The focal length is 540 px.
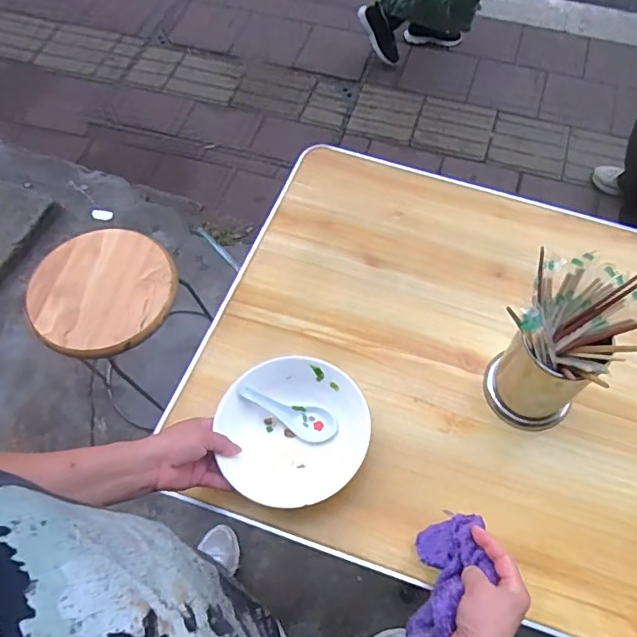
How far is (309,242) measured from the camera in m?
0.826

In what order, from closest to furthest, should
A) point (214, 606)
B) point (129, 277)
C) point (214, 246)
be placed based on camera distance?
point (214, 606) < point (129, 277) < point (214, 246)

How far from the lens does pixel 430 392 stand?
27.39 inches

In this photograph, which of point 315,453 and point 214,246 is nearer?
point 315,453

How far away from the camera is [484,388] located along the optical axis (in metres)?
0.693

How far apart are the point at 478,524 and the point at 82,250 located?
950 millimetres

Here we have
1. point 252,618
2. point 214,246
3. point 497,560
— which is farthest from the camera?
point 214,246

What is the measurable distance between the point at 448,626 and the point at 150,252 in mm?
897

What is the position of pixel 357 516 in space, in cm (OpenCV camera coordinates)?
(4.8, 23.7, 63.3)

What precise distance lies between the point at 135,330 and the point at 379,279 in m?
0.525

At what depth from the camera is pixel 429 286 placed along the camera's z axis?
76.7 cm

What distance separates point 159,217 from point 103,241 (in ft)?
2.140

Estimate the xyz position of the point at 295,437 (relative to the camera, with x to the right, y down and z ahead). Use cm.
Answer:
(-2.6, 14.7, 66.3)

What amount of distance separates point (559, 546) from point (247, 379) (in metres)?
0.420

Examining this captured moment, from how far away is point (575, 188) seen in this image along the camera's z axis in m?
1.967

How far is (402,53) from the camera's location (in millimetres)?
2392

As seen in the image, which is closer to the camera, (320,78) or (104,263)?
(104,263)

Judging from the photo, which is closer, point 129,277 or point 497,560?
point 497,560

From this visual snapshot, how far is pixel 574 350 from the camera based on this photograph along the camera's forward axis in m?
0.576

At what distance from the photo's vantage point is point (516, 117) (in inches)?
86.46

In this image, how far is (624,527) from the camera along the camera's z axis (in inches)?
23.64

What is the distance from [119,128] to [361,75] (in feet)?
3.290

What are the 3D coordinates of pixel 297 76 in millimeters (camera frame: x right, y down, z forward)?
(-80, -1035, 2398)
